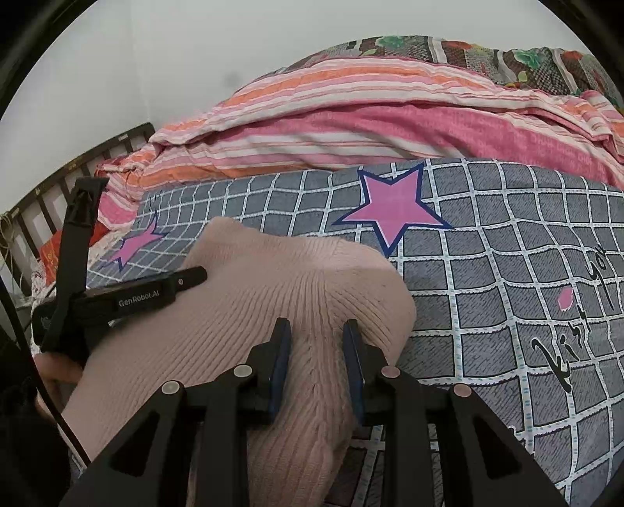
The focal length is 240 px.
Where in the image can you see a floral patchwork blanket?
(507, 58)

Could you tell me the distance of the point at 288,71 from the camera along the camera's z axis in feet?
1.103

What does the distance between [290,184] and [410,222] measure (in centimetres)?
17.3

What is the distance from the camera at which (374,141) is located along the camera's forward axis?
270mm

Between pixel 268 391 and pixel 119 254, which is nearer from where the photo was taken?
pixel 268 391

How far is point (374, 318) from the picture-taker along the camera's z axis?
0.412ft

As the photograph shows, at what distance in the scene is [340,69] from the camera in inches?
10.68

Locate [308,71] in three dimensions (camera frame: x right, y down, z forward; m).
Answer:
(-0.014, -0.318, 0.300)

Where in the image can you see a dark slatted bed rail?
[58, 183]

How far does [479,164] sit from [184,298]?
31.7 centimetres

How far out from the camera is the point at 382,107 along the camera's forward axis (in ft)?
0.804

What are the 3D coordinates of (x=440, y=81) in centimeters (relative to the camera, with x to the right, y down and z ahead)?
(16.0, -24.0, 21.3)

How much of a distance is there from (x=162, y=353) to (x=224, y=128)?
14.77 inches

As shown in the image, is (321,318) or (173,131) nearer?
(321,318)

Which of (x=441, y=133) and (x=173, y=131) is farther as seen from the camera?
(x=173, y=131)

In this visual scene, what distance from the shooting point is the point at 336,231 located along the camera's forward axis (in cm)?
25.5

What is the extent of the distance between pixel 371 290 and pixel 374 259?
0.034 metres

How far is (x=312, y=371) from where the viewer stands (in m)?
0.098

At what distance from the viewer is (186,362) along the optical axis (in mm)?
110
